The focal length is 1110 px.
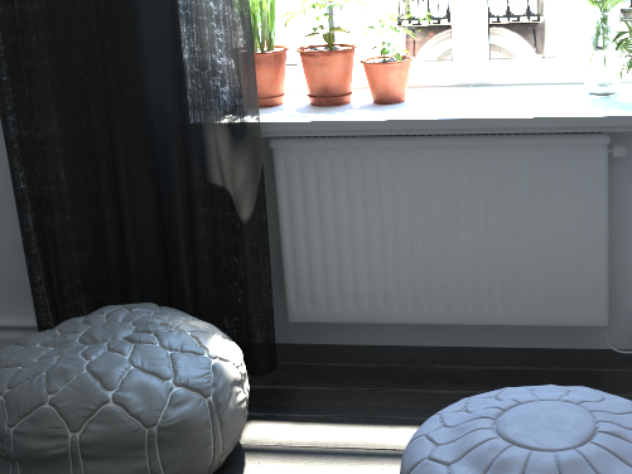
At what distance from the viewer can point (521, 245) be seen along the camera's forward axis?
3.26 meters

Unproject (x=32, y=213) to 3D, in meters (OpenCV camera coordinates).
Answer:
(-0.85, -0.07, 3.44)

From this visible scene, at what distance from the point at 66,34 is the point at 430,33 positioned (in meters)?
1.15

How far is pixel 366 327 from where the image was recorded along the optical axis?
3.56 m

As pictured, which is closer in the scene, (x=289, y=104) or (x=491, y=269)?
(x=491, y=269)

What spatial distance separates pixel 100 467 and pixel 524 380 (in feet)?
4.16

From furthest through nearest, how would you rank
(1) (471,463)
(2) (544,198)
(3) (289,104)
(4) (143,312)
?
(3) (289,104), (2) (544,198), (4) (143,312), (1) (471,463)

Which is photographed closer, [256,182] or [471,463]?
[471,463]

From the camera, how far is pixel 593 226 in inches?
126

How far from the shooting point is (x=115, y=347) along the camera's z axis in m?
2.76

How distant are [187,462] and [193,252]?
81cm

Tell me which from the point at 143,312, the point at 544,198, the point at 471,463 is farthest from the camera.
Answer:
the point at 544,198

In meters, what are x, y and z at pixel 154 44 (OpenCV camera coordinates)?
(-0.45, -0.54, 3.15)

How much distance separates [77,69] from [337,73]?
763mm

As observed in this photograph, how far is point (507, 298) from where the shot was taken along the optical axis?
131 inches

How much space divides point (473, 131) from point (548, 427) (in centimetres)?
119

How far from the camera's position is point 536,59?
3.53m

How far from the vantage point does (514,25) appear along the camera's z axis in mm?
3521

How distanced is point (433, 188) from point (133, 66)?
3.07 ft

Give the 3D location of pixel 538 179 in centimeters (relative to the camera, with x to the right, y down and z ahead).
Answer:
(65, -17, 319)

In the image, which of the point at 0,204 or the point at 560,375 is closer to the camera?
the point at 560,375

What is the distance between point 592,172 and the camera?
3142 mm

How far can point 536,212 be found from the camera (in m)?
3.22
